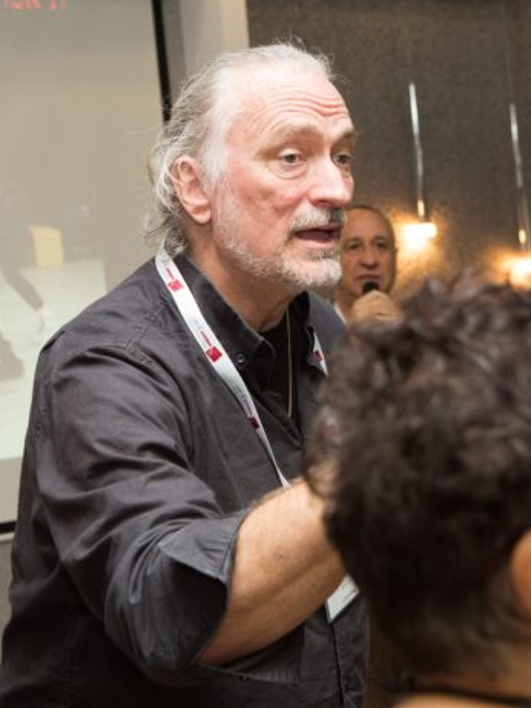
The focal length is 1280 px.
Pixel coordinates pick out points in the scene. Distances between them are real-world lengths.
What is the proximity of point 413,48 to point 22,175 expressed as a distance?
6.56ft

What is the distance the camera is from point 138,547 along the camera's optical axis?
1231 millimetres

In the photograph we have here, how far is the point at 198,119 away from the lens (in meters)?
1.93

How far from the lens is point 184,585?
1176 mm

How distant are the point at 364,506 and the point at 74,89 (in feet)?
13.4

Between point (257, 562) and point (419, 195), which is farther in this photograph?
point (419, 195)

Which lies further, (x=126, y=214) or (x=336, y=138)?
(x=126, y=214)

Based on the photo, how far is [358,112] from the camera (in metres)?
5.40

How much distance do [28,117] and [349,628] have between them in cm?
324

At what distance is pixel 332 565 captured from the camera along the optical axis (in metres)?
1.20

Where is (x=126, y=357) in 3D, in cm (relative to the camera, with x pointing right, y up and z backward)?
(-16, 0, -150)

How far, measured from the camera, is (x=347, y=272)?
473cm

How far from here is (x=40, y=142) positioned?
450 cm

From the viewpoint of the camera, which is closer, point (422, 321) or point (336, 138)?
point (422, 321)

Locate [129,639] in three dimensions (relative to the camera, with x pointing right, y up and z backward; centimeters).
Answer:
(-13, -28, -124)

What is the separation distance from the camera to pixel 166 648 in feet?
3.94

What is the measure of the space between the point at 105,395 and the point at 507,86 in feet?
15.8

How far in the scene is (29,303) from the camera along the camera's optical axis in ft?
14.6

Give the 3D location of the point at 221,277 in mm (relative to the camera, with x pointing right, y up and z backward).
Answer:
(-61, 108, -1791)

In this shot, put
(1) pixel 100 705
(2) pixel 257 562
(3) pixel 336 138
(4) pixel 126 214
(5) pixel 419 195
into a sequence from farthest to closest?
(5) pixel 419 195 > (4) pixel 126 214 > (3) pixel 336 138 > (1) pixel 100 705 > (2) pixel 257 562

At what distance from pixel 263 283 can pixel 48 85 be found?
3008 millimetres

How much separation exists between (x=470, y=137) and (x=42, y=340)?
2.30m

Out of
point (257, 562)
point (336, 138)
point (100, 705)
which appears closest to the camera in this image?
point (257, 562)
